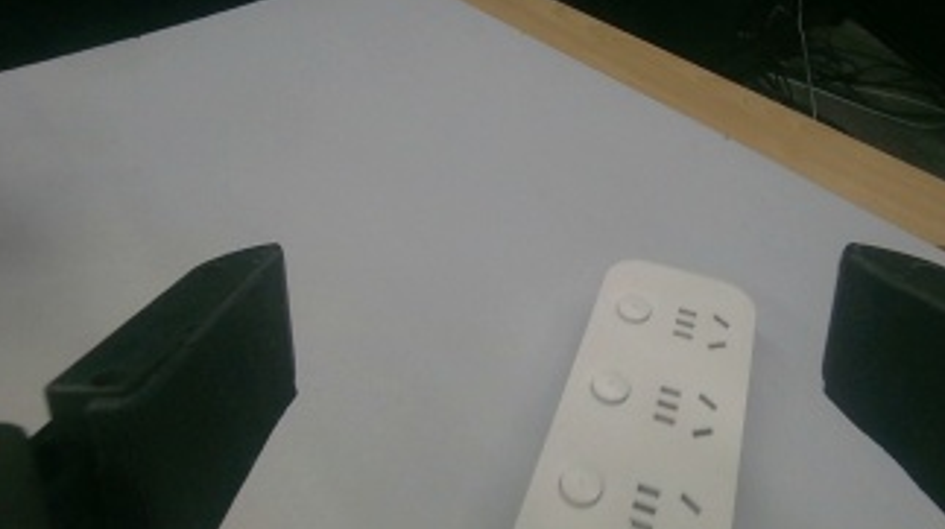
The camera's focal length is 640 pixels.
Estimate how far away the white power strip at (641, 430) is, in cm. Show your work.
Physical size ≈ 6.7 cm
Edge pixels: (554, 420), (742, 443)
Size in pixels = √((742 − 554)² + (443 − 420)²) = 189 px
Depth = focal length × physical size ÷ size in pixels = 640 × 6.7 ÷ 189 = 22.7 cm
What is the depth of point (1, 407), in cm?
26.3
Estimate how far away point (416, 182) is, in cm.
37.7
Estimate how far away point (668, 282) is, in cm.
28.2
